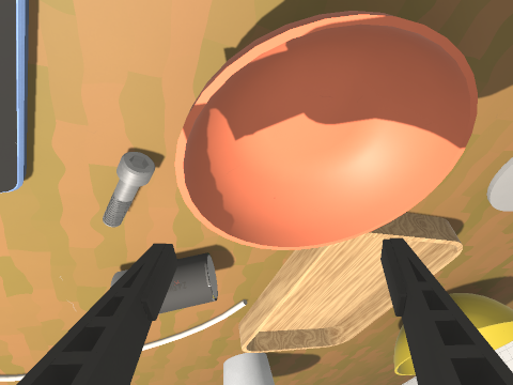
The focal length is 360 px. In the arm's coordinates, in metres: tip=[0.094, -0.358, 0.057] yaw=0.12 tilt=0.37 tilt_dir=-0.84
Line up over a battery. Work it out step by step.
Battery: at (188, 283)
Going straight down, the gripper lands at: (247, 112)
Error right in the image: about -0.056 m
Error up in the image: about -0.107 m
Image right, in the arm's axes = (cos(yaw), sin(yaw)) = (cos(0.12), sin(0.12)) = (0.993, 0.120)
Image up, in the arm's axes = (-sin(yaw), cos(yaw)) = (-0.120, 0.993)
Move = error right * image right + error up * image up = -0.056 * (0.993, 0.120) + (-0.107) * (-0.120, 0.993) = (-0.043, -0.113) m
Goal = tip + move = (0.094, -0.358) + (-0.043, -0.113) = (0.051, -0.471) m
Length of the move = sqrt((-0.043)^2 + (-0.113)^2) = 0.121 m
Lined up before the move (within 0.02 m)? 0.121 >= 0.02, so no
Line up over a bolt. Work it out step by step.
Bolt: at (130, 178)
Going straight down, the gripper lands at: (247, 112)
Error right in the image: about -0.058 m
Error up in the image: about -0.017 m
Image right, in the arm's axes = (cos(yaw), sin(yaw)) = (cos(0.12), sin(0.12)) = (0.993, 0.120)
Image up, in the arm's axes = (-sin(yaw), cos(yaw)) = (-0.120, 0.993)
Move = error right * image right + error up * image up = -0.058 * (0.993, 0.120) + (-0.017) * (-0.120, 0.993) = (-0.056, -0.024) m
Goal = tip + move = (0.094, -0.358) + (-0.056, -0.024) = (0.038, -0.382) m
Length of the move = sqrt((-0.056)^2 + (-0.024)^2) = 0.061 m
Lined up before the move (within 0.02 m)? 0.061 >= 0.02, so no
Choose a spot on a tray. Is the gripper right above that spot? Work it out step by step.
Tray: at (339, 287)
Going straight down, the gripper lands at: (247, 112)
Error right in the image: about 0.057 m
Error up in the image: about -0.216 m
Image right, in the arm's axes = (cos(yaw), sin(yaw)) = (cos(0.12), sin(0.12)) = (0.993, 0.120)
Image up, in the arm's axes = (-sin(yaw), cos(yaw)) = (-0.120, 0.993)
Move = error right * image right + error up * image up = 0.057 * (0.993, 0.120) + (-0.216) * (-0.120, 0.993) = (0.083, -0.208) m
Goal = tip + move = (0.094, -0.358) + (0.083, -0.208) = (0.177, -0.566) m
Length of the move = sqrt(0.083^2 + (-0.208)^2) = 0.224 m
Lined up (within 0.02 m)? 0.224 >= 0.02, so no
